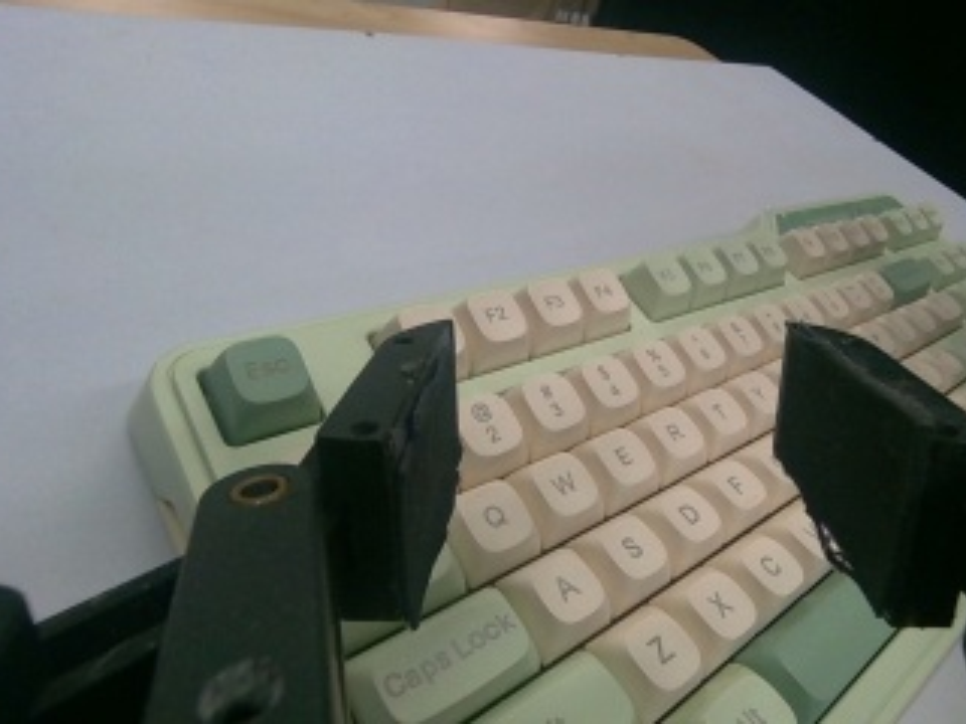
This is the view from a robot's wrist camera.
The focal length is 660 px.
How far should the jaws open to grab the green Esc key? approximately 0.8 in
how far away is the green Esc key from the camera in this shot approximately 5.0 in
